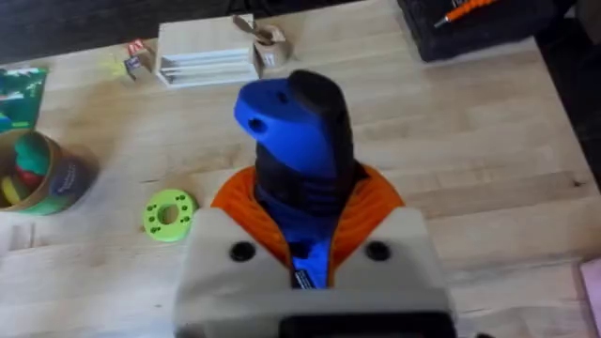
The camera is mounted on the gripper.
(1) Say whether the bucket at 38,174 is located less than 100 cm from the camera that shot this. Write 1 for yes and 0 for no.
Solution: 1
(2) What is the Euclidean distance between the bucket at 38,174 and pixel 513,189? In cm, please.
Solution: 81.6 cm.
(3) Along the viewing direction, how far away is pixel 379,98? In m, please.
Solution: 0.678 m.
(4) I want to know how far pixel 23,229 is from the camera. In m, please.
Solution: 0.628 m.
